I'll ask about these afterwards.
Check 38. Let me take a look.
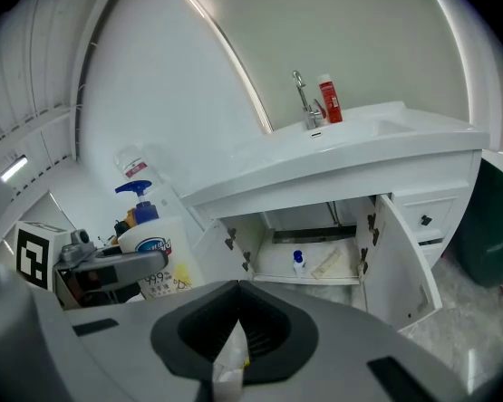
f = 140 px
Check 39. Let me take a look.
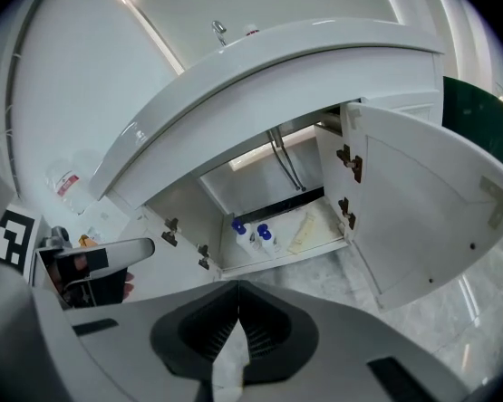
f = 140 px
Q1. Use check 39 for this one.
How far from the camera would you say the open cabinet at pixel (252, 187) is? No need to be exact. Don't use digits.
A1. Eight hundred thirty millimetres

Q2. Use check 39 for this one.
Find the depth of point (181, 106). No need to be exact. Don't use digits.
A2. One hundred sixty-eight millimetres

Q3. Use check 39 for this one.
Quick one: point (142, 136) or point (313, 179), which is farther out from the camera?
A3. Point (313, 179)

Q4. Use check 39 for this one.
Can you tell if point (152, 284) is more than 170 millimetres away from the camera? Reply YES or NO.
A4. YES

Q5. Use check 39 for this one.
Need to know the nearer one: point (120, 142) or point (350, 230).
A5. Point (120, 142)

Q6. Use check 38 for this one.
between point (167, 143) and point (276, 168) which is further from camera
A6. Point (167, 143)

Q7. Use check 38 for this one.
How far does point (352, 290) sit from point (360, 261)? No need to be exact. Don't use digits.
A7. Two hundred thirty-three millimetres

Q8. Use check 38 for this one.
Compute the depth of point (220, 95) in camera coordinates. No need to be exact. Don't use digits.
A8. Six hundred eighty-eight millimetres

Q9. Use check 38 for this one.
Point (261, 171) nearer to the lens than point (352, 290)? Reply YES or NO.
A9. YES

